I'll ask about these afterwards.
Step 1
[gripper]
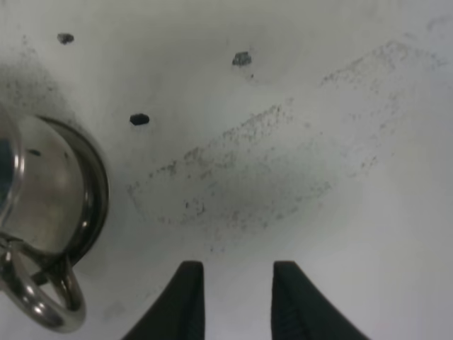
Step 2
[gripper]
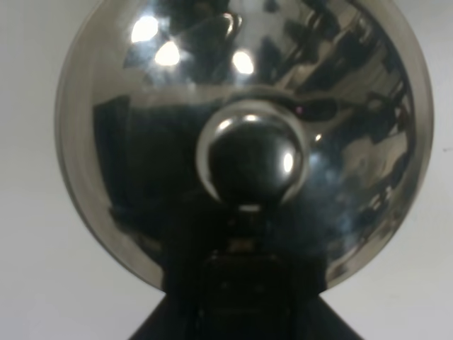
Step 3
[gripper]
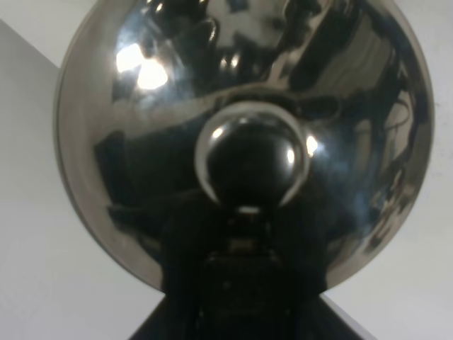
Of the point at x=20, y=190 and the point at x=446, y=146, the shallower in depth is the point at x=446, y=146.
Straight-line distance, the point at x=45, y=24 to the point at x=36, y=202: 5.6 inches.
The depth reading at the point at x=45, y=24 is 11.0 inches.
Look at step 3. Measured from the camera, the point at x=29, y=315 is 13.5 inches away.
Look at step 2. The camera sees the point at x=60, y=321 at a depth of 11.2 inches.
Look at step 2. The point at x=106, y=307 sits 11.9 inches from the camera.
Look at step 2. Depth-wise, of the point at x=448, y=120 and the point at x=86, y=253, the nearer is the point at x=448, y=120.
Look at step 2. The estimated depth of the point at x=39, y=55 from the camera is 10.5 inches.
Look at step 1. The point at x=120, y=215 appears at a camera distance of 9.3 inches.
